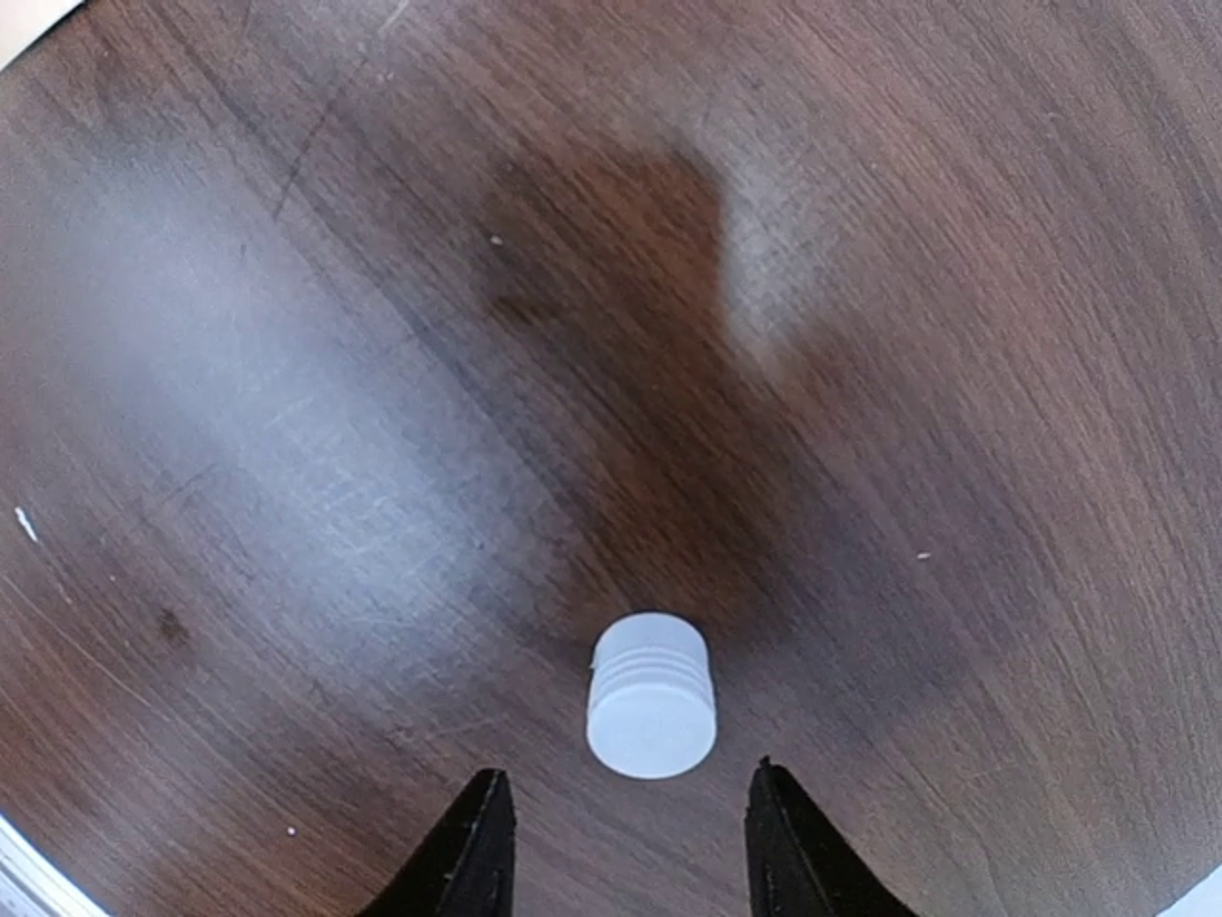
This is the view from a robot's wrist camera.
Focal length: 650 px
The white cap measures 1.9 cm across.
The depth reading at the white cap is 9.1 cm.
